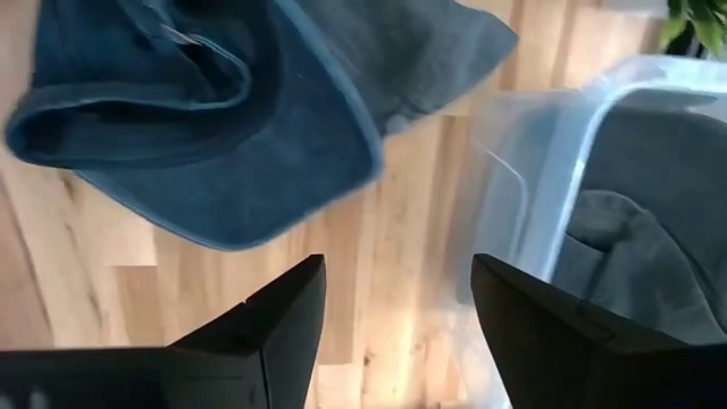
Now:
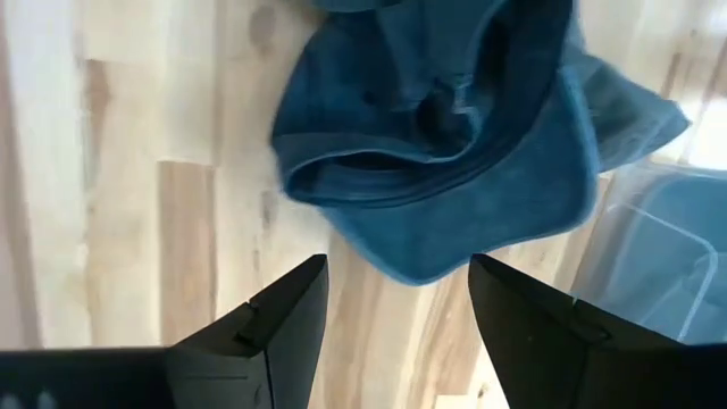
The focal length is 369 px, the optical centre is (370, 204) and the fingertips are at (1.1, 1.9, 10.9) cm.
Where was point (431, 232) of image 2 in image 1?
[241, 192]
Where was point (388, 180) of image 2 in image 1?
[171, 135]
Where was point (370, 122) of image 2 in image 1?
[151, 70]
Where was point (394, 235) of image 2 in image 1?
[192, 198]
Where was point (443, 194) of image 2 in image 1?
[240, 147]
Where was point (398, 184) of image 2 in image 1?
[186, 139]
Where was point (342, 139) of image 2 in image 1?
[75, 88]
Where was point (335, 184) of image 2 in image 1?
[93, 143]
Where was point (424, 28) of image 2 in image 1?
out of view
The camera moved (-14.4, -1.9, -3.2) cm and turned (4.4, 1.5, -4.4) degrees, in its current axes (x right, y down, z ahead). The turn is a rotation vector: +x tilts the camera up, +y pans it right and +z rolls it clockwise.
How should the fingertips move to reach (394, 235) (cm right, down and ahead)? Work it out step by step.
Match in image 1: (192, 198)
Lens distortion: small
Corrected for the turn = (192, 198) rotated by (-4.4, -1.5, 4.4) degrees = (180, 212)
Disparity in x = 180 − 394 = -214 px
Pixels from centre = 180 − 370 = -190 px
Depth = (focal length × move right − pixels from centre × move ahead) / disparity = (369 × (-14.4) − (-190) × (-3.2)) / (-214) = (-5313.6 − 608) / (-214) = -5921.6 / (-214) = 27.7 cm
Right of the camera = (x − centre x) × depth / focal length = (394 − 370) × 27.7 / 369 = 1.8 cm
Down from the camera = (y − centre y) × depth / focal length = (235 − 204) × 27.7 / 369 = 2.3 cm
Offset = (right, down, depth) − fingertips = (1.8, 2.3, 27.7) − (1.1, 1.9, 10.9) = (0.7, 0.4, 16.8) cm
Would closing now pinch that exact spot? no
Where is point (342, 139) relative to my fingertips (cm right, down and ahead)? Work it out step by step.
Match in image 1: (75, 88)
Lens distortion: small
Corrected for the turn = (75, 88) rotated by (-4.4, -1.5, 4.4) degrees = (75, 94)
Disparity in x = 75 − 342 = -267 px
Pixels from centre = 75 − 370 = -295 px
Depth = (focal length × move right − pixels from centre × move ahead) / disparity = (369 × (-14.4) − (-295) × (-3.2)) / (-267) = (-5313.6 − 944) / (-267) = -6257.6 / (-267) = 23.4 cm
Right of the camera = (x − centre x) × depth / focal length = (342 − 370) × 23.4 / 369 = -1.8 cm
Down from the camera = (y − centre y) × depth / focal length = (139 − 204) × 23.4 / 369 = -4.1 cm
Offset = (right, down, depth) − fingertips = (-1.8, -4.1, 23.4) − (1.1, 1.9, 10.9) = (-2.9, -6.0, 12.5) cm
Would closing now pinch that exact spot? no
